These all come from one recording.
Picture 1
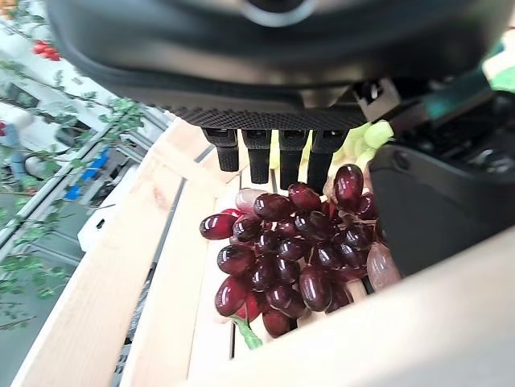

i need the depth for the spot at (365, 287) 154 millimeters
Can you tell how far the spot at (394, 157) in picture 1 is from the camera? 63 millimeters
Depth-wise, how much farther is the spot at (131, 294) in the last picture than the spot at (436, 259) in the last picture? 167 millimeters
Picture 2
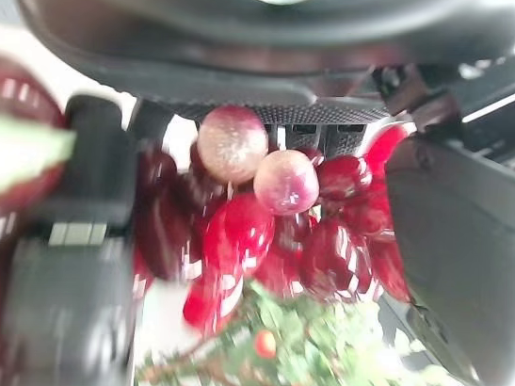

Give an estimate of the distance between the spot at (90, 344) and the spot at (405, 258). 83 millimeters
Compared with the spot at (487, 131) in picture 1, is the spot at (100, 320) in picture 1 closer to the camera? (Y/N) N
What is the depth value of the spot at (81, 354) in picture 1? 183 millimeters
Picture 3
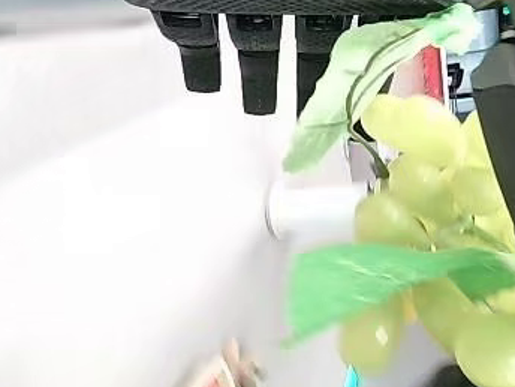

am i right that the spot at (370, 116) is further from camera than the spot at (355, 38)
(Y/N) Y
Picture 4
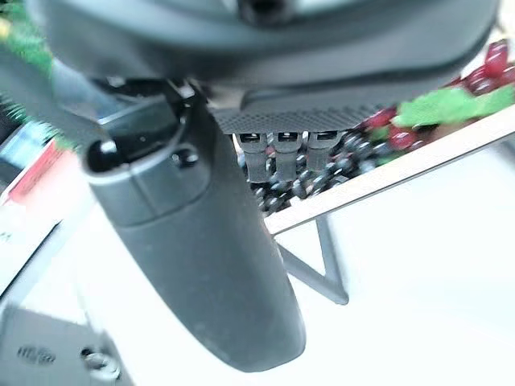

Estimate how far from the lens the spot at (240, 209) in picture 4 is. 61 millimeters
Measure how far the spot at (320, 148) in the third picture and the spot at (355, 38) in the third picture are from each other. 40 millimeters
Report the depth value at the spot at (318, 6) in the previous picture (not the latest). 83 millimeters
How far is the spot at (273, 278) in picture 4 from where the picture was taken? 69 millimeters
